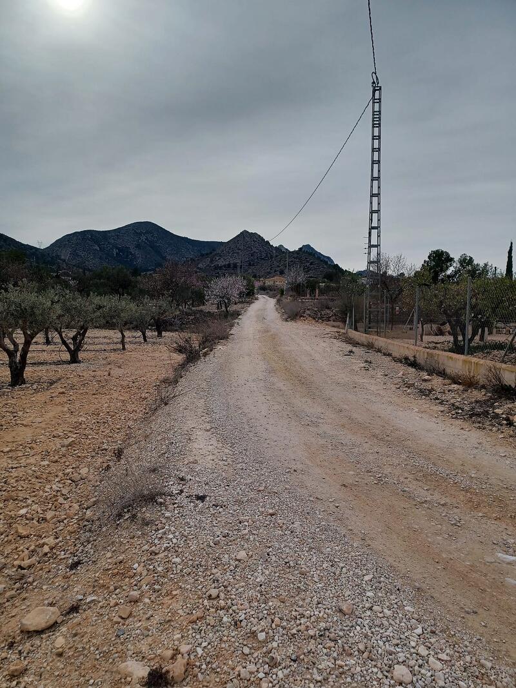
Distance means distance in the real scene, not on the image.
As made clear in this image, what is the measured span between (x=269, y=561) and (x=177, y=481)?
5.46 ft

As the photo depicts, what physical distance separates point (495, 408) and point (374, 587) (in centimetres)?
493

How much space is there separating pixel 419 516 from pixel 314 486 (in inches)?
43.2

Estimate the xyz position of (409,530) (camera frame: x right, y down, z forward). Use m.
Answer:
(1.35, 1.66, 3.30)

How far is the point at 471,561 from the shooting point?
288 centimetres

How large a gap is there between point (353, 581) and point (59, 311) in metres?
12.5

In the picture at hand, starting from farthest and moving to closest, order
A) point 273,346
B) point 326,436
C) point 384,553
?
point 273,346 > point 326,436 > point 384,553

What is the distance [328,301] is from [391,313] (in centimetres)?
1902

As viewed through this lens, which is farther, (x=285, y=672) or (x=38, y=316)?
(x=38, y=316)

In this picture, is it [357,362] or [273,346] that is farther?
[273,346]

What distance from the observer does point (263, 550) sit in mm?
3064

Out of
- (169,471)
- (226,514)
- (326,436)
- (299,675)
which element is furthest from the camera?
(326,436)

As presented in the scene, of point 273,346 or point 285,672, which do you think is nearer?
point 285,672

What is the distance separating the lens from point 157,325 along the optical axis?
82.1 feet

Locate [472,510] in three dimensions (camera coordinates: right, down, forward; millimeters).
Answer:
(2073, 1609, 3576)

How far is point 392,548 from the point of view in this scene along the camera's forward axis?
3059mm

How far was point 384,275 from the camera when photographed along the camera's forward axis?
32.9m

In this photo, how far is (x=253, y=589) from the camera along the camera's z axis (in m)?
2.65

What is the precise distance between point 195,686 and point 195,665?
110mm

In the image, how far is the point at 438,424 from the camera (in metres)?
6.02

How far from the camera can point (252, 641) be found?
2.26 m

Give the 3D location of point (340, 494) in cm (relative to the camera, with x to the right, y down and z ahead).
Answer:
(88, 160, 395)

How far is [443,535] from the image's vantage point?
322cm
